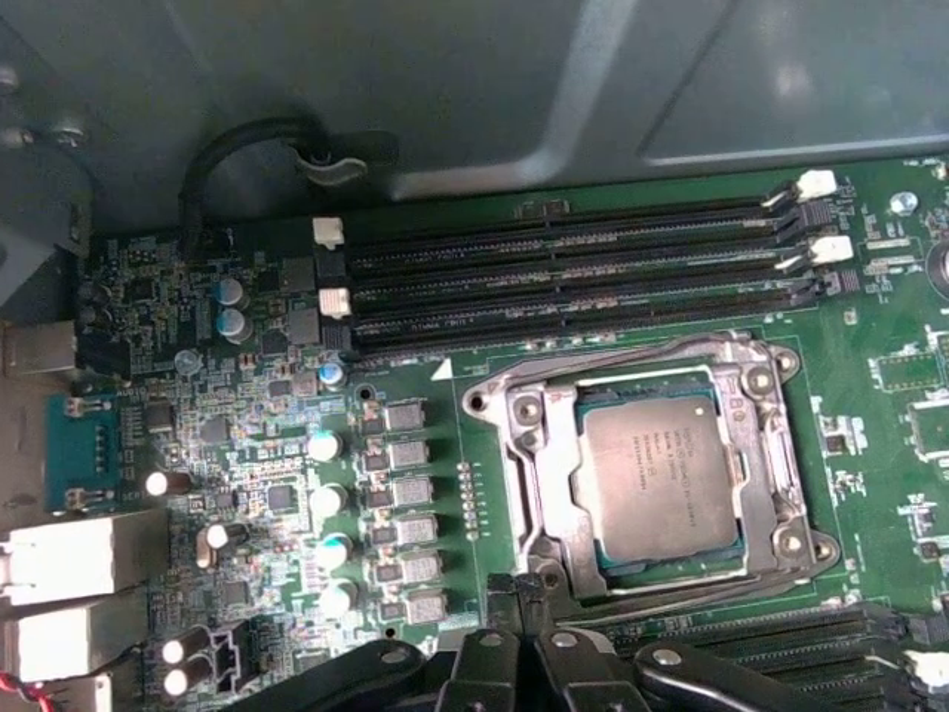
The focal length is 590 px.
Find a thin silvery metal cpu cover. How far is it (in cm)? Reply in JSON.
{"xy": [522, 447], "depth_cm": 16.5}
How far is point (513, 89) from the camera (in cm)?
14.1
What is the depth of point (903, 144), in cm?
18.7
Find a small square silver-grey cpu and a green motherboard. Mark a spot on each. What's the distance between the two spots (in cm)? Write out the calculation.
Small square silver-grey cpu: at (656, 481), depth: about 16.3 cm
Green motherboard: at (875, 386), depth: about 17.9 cm
Offset in the image plane: about 7.8 cm
Depth offset = 17.9 - 16.3 = 1.6 cm
Straight-line distance = sqrt(offset in the image plane^2 + depth offset^2) = sqrt(7.8^2 + 1.6^2) = 8.0 cm
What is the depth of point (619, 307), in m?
0.176
